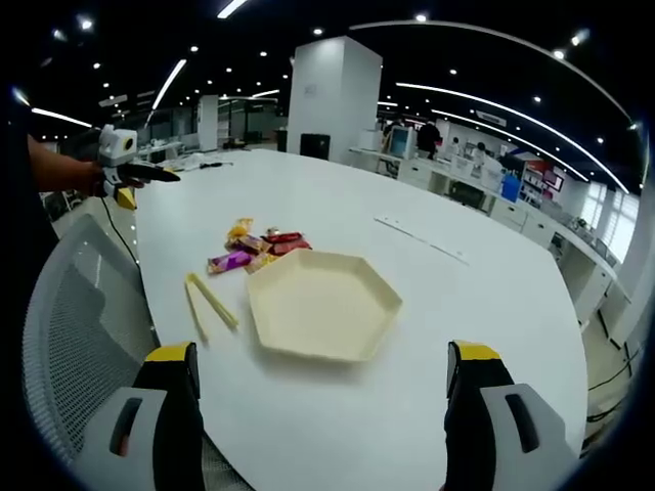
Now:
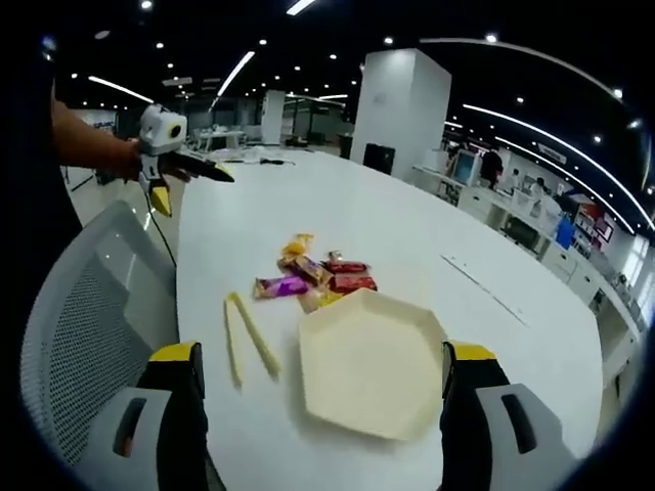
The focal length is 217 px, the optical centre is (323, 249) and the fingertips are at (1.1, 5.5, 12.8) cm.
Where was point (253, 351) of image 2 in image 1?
[215, 316]
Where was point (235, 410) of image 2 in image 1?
[207, 364]
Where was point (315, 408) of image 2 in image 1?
[270, 343]
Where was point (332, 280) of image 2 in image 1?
[271, 249]
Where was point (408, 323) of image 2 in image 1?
[345, 272]
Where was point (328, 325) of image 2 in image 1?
[271, 283]
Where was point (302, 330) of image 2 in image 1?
[250, 289]
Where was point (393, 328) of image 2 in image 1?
[331, 278]
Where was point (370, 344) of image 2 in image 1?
[312, 292]
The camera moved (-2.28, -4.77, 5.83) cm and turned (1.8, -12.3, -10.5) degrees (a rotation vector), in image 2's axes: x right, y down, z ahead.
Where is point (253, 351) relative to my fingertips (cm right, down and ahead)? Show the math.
Same point in image 1: (215, 316)
Lens distortion: too large to triangulate
Estimated depth ~ 23.3 cm
Right of the camera ~ -8.5 cm
Down from the camera ~ 12.4 cm
Offset = (right, down, depth) - fingertips = (-8.5, 12.4, 23.3) - (1.1, 5.5, 12.8) = (-9.6, 6.9, 10.5) cm
Between the fingers? no
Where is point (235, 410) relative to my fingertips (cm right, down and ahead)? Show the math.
Same point in image 1: (207, 364)
Lens distortion: too large to triangulate
Estimated depth ~ 16.3 cm
Right of the camera ~ -9.0 cm
Down from the camera ~ 16.6 cm
Offset = (right, down, depth) - fingertips = (-9.0, 16.6, 16.3) - (1.1, 5.5, 12.8) = (-10.1, 11.1, 3.5) cm
Between the fingers? no
